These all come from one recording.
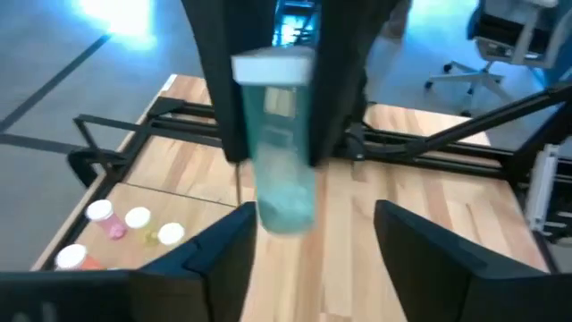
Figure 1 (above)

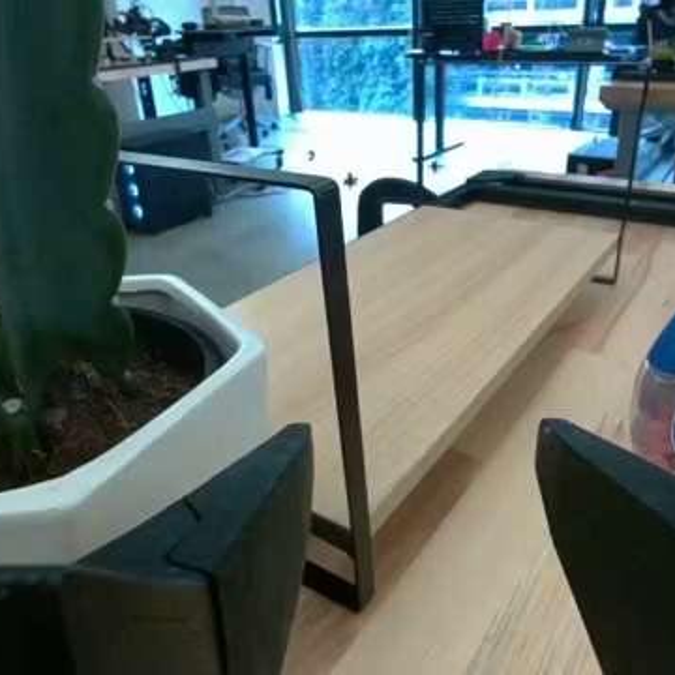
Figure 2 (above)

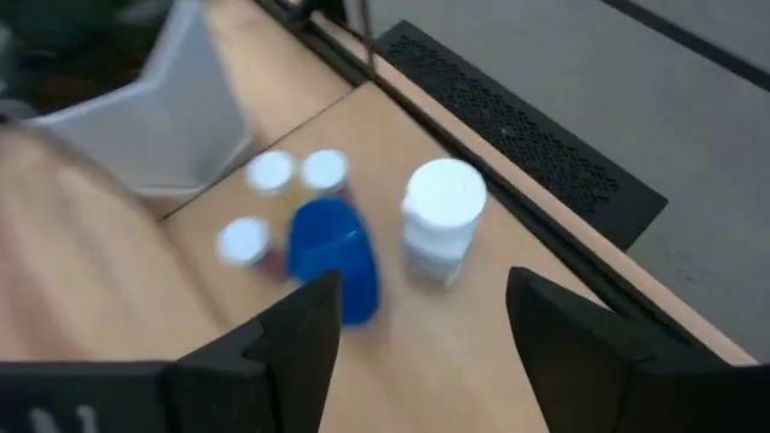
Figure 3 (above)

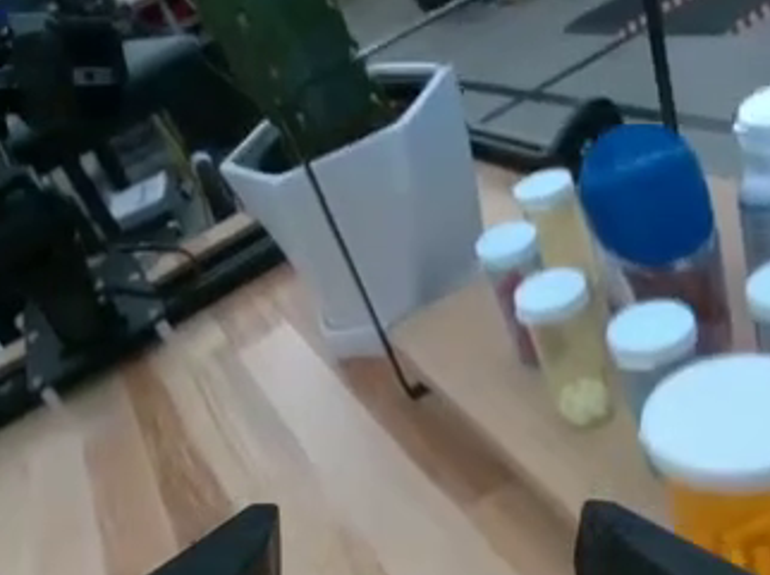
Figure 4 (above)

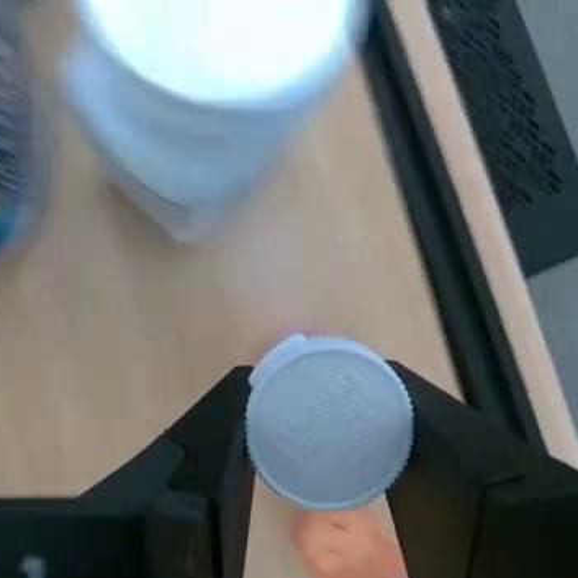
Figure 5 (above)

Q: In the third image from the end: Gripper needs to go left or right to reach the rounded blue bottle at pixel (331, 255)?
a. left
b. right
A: a
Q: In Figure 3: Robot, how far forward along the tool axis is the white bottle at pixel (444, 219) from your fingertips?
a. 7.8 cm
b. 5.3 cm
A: a
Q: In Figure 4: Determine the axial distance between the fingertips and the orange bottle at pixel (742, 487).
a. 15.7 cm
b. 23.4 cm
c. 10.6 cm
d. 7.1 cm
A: d
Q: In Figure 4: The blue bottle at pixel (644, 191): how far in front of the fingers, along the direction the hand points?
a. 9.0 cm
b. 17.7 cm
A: b
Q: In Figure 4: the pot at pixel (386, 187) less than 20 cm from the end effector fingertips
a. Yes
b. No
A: b
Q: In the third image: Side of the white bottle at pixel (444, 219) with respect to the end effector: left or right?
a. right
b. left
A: a
